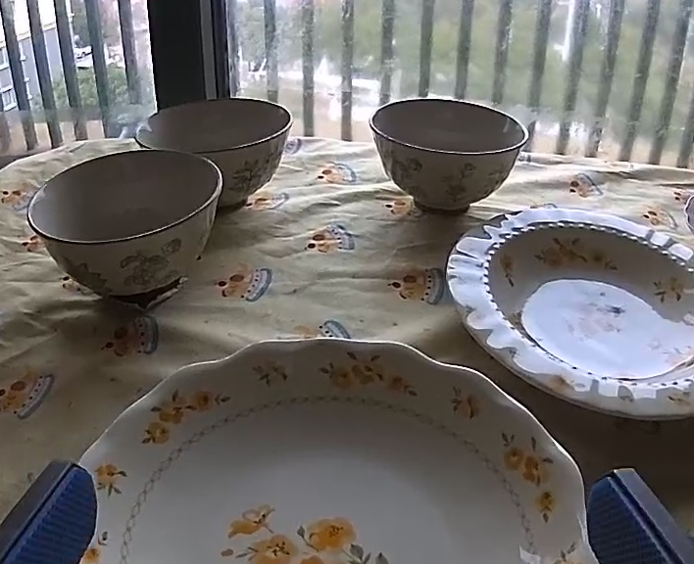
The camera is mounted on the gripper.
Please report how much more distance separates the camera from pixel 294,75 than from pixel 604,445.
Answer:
That's about 0.483 meters.
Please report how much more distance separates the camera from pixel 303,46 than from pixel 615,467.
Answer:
That's about 0.472 meters.
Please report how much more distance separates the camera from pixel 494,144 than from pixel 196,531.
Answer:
That's about 0.254 meters.
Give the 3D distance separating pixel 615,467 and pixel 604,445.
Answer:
0.015 meters
